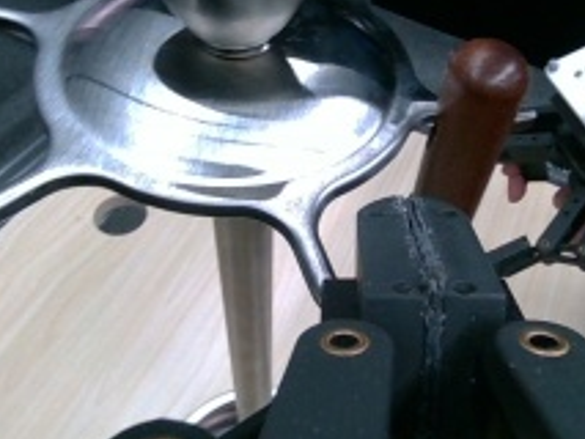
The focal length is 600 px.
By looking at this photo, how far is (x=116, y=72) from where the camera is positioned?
127 millimetres

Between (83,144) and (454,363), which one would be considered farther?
(83,144)

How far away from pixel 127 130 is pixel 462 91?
0.231 ft

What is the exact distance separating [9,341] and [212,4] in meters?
0.482

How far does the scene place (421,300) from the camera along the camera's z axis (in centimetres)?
7.9

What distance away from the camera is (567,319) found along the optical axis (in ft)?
1.754

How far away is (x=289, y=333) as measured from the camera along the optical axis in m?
0.525

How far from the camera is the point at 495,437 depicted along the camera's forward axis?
7.5 cm

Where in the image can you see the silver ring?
(212, 108)

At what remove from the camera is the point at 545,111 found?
374 mm

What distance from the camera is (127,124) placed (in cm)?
12.2

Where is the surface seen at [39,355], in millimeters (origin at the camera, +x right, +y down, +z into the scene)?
(-204, 111, 511)

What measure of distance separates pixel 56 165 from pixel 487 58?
90 mm

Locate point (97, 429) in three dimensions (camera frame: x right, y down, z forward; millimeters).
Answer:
(-147, 160, 475)

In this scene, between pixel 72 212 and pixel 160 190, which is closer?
pixel 160 190

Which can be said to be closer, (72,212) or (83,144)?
(83,144)

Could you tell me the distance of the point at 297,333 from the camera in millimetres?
524
